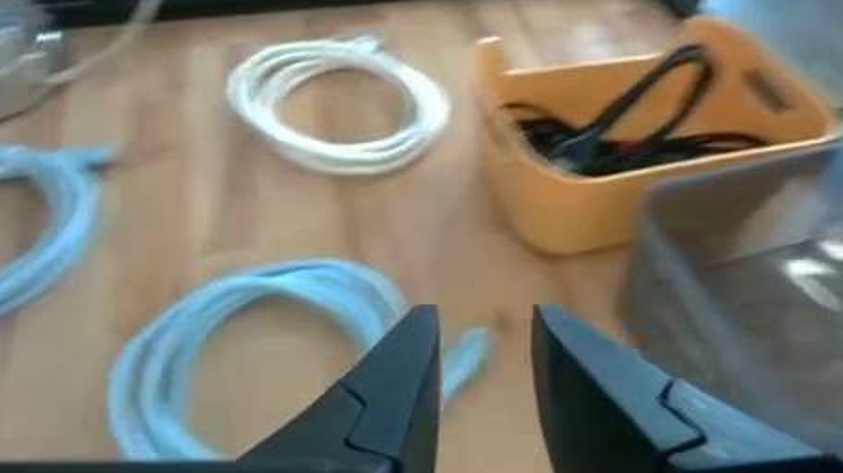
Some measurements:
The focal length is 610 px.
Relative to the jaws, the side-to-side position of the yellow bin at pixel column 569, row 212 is 59 millimeters to the right.
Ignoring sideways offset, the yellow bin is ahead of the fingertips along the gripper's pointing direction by 217 millimeters.
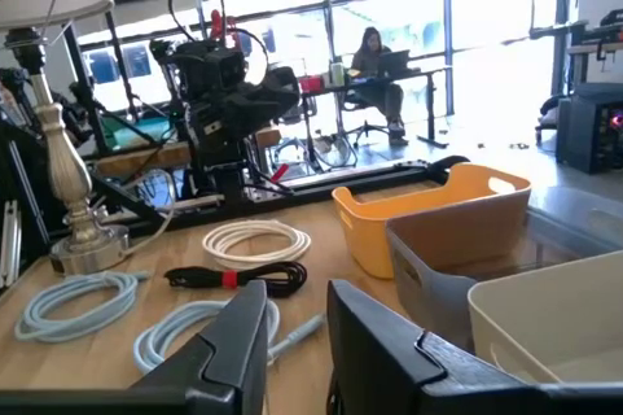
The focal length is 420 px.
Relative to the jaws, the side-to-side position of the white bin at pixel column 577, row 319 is 212 millimeters to the right.
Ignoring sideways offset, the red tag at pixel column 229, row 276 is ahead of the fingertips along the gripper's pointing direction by 369 millimeters.
